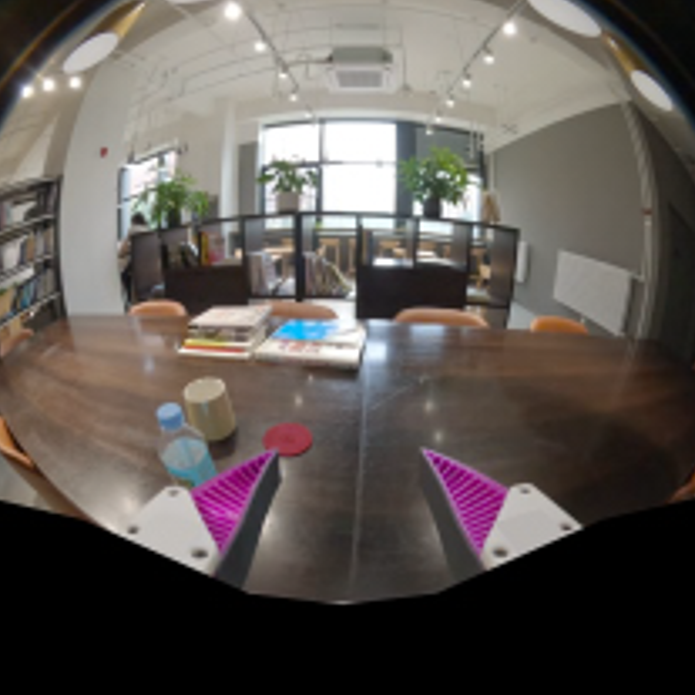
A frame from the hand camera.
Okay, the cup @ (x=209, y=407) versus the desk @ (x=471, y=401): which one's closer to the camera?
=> cup
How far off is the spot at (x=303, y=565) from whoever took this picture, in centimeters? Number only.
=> 27.7
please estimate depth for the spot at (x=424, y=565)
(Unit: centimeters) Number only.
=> 27.4
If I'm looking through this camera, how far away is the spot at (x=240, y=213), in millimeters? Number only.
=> 5790
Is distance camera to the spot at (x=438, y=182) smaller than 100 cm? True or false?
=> false
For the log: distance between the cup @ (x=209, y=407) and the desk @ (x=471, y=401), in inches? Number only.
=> 21.2
